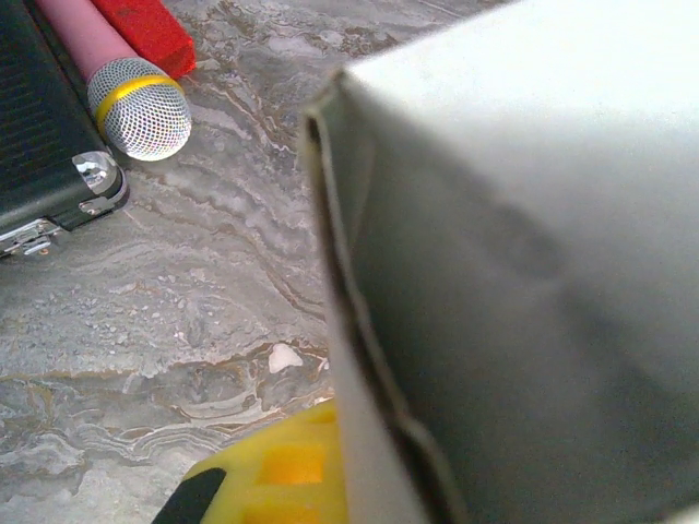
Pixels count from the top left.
checking depth order, the spot at (173, 314) or the spot at (144, 80) nearer the camera?
spot at (144, 80)
Distance of the spot at (139, 337) from the lens, in cm?
25.6
What is the true 3D distance from the spot at (246, 165) to the spot at (21, 321), in cm?
16.0
Give me the range from the camera to the spot at (246, 165). Report lengths in cm.
28.8
The spot at (169, 262) is how far from the camera, in cm?
26.6
What's the camera's distance to the spot at (170, 169), in cm?
27.4
